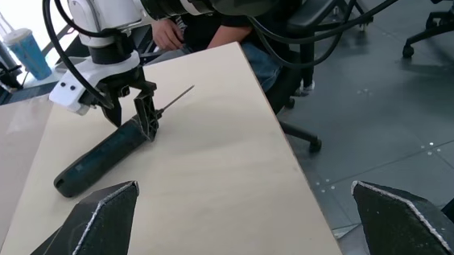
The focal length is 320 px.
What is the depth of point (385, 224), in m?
0.080
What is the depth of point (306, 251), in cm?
31.3
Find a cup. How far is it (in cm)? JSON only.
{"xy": [20, 40], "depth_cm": 97.4}
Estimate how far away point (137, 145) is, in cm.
46.8
